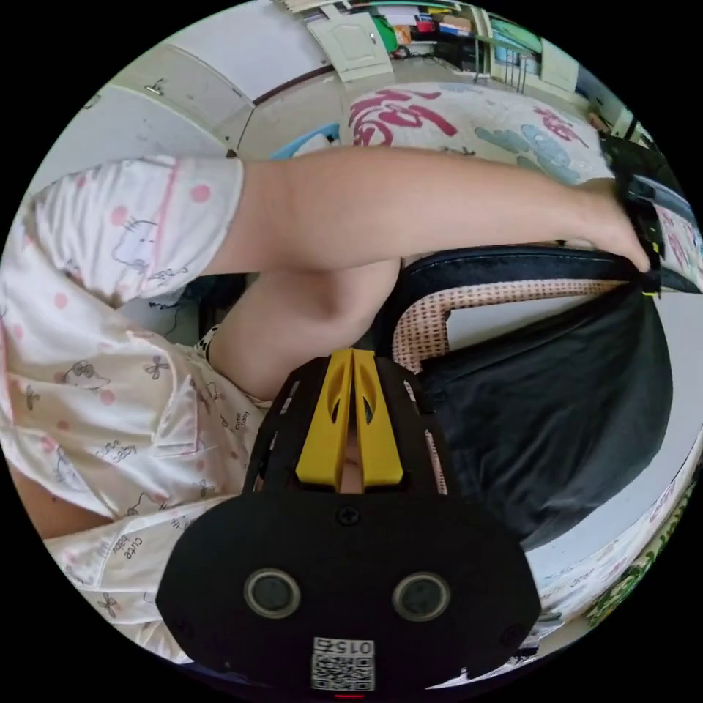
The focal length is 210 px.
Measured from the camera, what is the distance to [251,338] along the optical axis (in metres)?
0.294

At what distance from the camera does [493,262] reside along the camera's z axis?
179 mm

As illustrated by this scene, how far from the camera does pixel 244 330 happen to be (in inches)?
11.69

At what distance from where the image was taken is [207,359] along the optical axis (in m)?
0.387

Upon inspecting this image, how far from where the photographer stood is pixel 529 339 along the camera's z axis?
0.165 meters

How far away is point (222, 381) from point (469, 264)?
41.6cm

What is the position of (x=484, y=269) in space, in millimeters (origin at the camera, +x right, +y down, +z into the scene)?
(151, -93, 184)

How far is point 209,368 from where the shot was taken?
1.119 feet

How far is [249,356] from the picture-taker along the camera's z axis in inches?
12.23

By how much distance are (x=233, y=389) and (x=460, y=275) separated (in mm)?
388

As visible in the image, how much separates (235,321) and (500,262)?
0.381m

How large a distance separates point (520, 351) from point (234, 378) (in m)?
0.425

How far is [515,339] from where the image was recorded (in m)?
0.173

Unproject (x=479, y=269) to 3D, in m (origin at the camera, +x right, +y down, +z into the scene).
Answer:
(0.145, -0.093, 0.187)

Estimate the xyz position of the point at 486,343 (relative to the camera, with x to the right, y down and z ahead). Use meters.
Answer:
(0.151, -0.013, 0.192)
